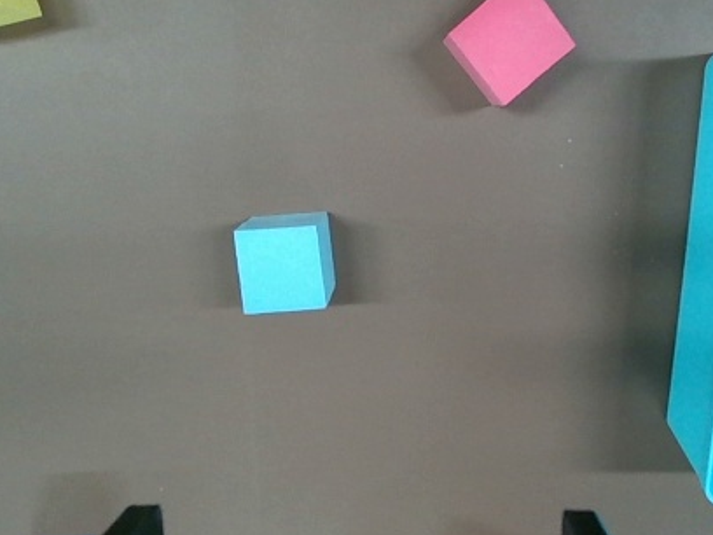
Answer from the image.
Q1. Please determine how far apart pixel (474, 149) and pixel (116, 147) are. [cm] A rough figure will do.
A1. 27cm

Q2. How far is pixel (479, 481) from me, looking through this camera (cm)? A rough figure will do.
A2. 57cm

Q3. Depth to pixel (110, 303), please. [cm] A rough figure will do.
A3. 55cm

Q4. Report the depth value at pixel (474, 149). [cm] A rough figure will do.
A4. 51cm

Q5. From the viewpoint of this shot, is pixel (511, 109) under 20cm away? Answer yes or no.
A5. no

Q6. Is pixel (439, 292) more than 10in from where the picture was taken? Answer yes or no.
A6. yes

